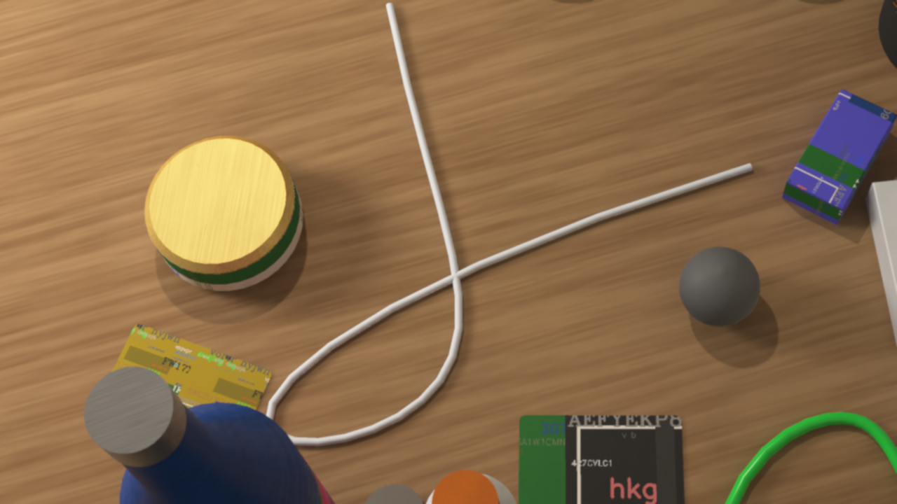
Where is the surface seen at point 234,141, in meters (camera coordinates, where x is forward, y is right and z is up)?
(0.819, -0.121, 0.062)

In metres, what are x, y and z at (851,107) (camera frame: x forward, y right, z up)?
(0.807, 0.224, 0.081)

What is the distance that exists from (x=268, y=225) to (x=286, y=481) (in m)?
0.252

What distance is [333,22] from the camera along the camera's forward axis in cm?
88.6

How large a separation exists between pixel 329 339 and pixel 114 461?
0.439 feet

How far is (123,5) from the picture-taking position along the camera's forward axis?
904mm

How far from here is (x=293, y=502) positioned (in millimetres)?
572

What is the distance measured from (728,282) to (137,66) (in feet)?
1.259

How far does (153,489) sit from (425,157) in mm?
362

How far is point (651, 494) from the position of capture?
2.472 ft

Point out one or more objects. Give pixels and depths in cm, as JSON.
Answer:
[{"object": "can", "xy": [224, 213], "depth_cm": 80.2}, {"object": "ball", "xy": [719, 286], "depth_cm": 75.2}]

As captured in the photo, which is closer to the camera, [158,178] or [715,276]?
[715,276]

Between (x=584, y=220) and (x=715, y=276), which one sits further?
(x=584, y=220)

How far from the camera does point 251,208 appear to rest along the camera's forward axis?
80.1 centimetres

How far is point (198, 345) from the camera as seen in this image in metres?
0.809

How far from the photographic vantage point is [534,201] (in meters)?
0.826

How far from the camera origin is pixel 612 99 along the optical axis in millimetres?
847
